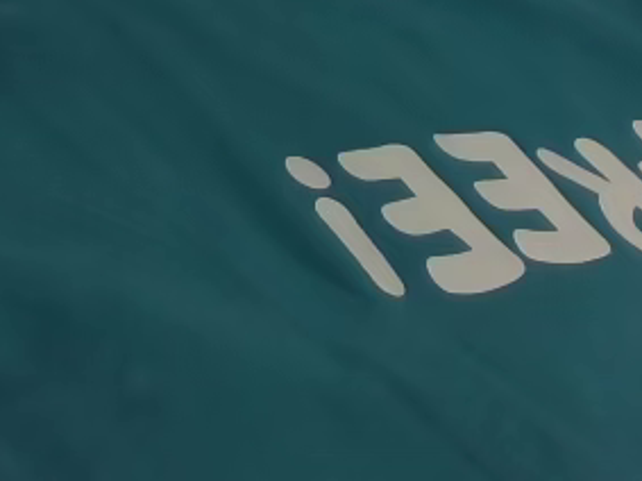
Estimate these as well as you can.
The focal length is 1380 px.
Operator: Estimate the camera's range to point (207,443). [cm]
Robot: 27.6
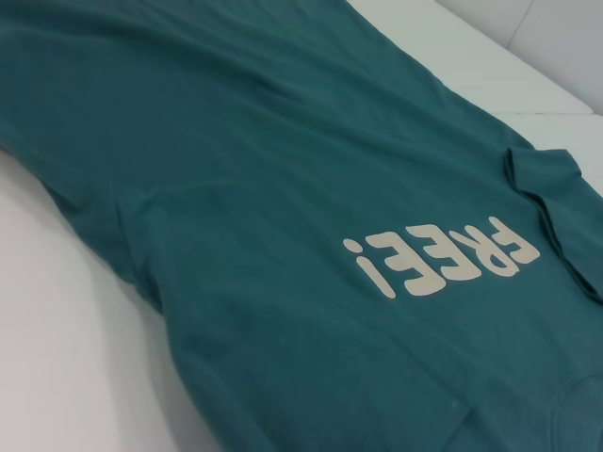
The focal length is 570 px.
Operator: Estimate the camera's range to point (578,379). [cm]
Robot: 33.5
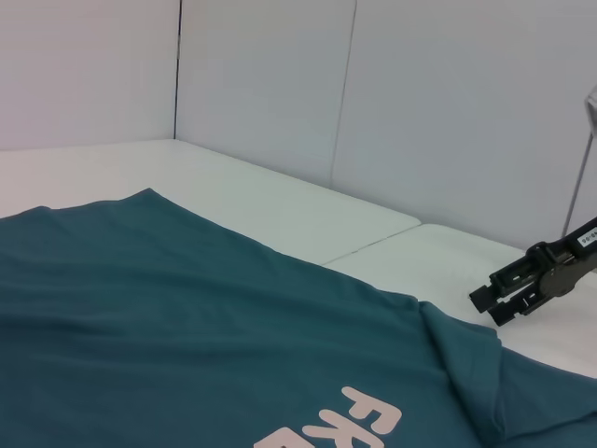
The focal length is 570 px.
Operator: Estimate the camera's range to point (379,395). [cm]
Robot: 42.1
